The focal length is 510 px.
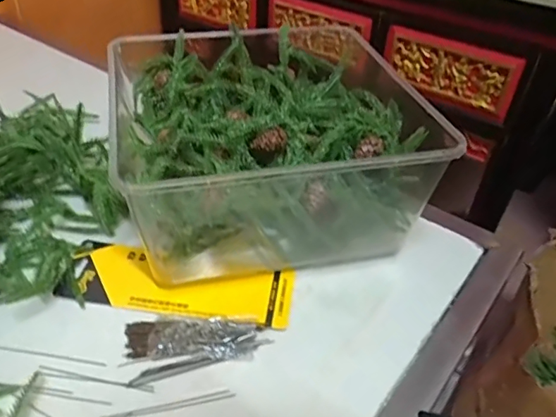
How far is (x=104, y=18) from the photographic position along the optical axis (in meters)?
1.267

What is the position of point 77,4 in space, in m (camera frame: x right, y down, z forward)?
(-0.498, -0.507, 1.240)

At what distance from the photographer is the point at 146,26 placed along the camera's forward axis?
1288 millimetres

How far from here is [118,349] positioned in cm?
43.1

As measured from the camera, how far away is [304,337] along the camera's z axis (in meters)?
0.453

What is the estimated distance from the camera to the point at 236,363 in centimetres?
42.7

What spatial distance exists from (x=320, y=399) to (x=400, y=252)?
0.206 m

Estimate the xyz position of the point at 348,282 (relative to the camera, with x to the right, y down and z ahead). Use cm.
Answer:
(7.1, 7.5, 51.8)

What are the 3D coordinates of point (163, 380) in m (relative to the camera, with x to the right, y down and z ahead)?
(-0.093, 0.141, 0.411)

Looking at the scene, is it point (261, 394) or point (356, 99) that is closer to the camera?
point (261, 394)

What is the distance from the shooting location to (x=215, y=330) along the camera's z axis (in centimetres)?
43.8

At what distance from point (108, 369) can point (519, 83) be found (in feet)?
2.681

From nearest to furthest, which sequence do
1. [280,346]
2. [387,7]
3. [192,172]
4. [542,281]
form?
[280,346], [192,172], [387,7], [542,281]

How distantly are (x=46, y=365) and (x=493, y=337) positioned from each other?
2.557 feet

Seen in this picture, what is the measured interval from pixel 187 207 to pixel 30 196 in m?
0.227

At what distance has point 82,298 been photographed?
1.525 ft

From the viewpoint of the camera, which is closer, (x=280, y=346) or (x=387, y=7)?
(x=280, y=346)

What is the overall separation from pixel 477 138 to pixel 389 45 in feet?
0.813

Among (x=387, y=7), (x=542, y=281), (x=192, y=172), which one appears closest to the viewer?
(x=192, y=172)

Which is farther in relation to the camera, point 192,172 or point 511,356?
point 511,356

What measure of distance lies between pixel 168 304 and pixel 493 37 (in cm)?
69.9

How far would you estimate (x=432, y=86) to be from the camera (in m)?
0.977

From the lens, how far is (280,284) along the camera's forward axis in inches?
19.48
